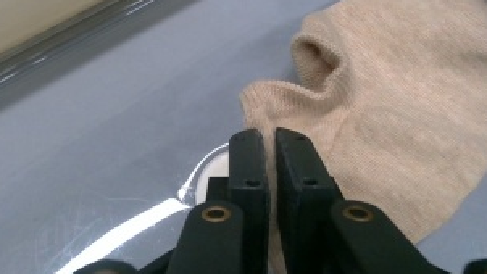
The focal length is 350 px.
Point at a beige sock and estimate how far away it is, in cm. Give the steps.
Pixel: (415, 55)
Endpoints: (305, 20), (484, 171)
Size in the image = sqrt((484 - 305)**2 + (171 - 20)**2) = 234 px
True size ~ 7.9 cm
Distance from the camera = focal length * true size / size in the image = 350 * 7.9 / 234 = 11.8 cm
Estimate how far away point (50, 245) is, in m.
0.115
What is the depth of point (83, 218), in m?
0.119
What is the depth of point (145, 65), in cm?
14.3
